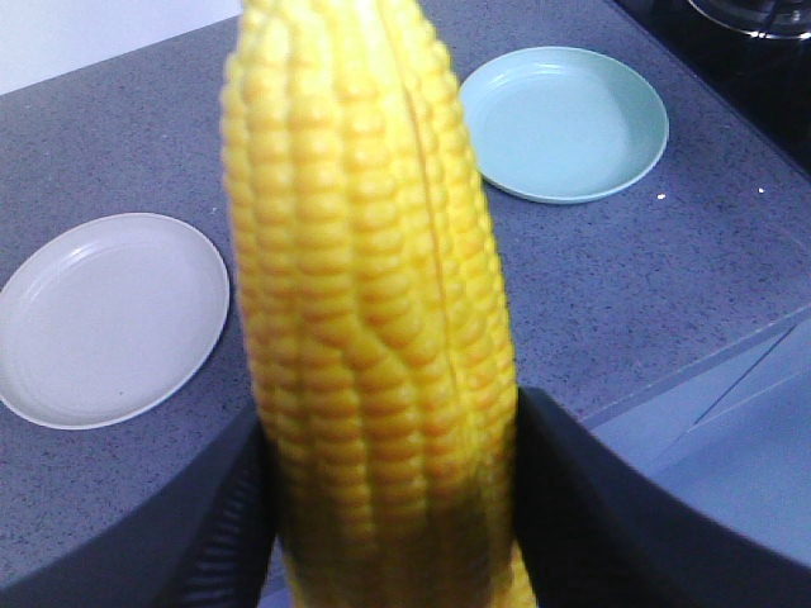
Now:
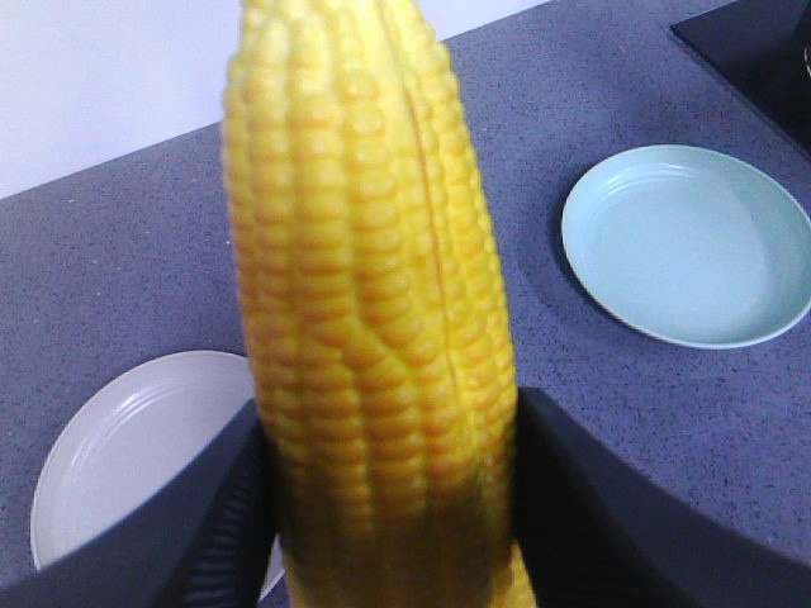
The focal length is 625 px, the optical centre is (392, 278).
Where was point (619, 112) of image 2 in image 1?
[516, 26]
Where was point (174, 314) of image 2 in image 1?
[115, 193]
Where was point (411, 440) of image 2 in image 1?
moved
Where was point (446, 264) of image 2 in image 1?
moved
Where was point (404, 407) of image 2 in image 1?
moved
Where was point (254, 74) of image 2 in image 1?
moved
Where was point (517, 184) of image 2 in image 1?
hidden
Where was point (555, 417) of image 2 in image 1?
on the gripper
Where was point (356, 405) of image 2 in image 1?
moved
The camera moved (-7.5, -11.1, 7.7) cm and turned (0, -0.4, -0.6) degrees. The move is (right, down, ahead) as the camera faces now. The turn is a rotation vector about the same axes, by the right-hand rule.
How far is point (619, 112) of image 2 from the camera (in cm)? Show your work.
Match in image 1: (516, 26)
Lens distortion: small
With the camera's turn undone = (516, 26) rotated by (0, 0.4, 0.6) degrees = (523, 27)
Parallax in x = 523 - 619 = -96 px
Pixels from centre = 523 - 392 = 131 px
Depth = (focal length * move right - pixels from centre * move ahead) / parallax = (625 * (-7.5) - 131 * 7.7) / (-96) = (-4687.5 - 1008.7) / (-96) = -5696.2 / (-96) = 59.3 cm
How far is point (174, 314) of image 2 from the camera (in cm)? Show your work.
Match in image 1: (115, 193)
Lens distortion: small
With the camera's turn undone = (115, 193) rotated by (0, 0.4, 0.6) degrees = (121, 190)
Parallax in y = 190 - 314 = -124 px
Pixels from centre = 190 - 278 = -88 px
Depth = (focal length * move down - pixels from centre * move ahead) / parallax = (625 * (-11.1) - (-88) * 7.7) / (-124) = (-6937.5 - (-677.6)) / (-124) = -6259.9 / (-124) = 50.5 cm
